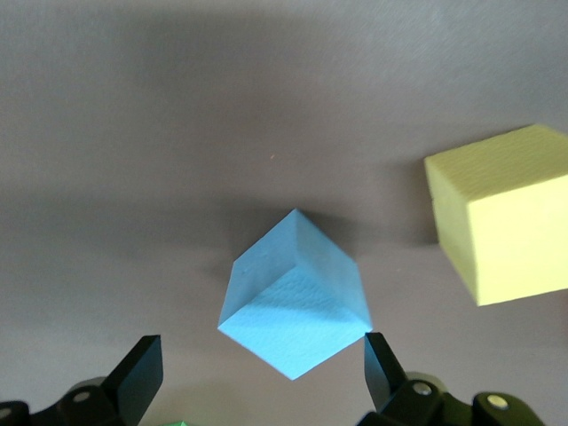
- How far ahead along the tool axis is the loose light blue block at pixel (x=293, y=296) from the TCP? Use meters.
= 0.010
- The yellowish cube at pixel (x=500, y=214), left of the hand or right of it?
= right
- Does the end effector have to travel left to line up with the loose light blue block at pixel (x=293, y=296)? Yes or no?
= No.
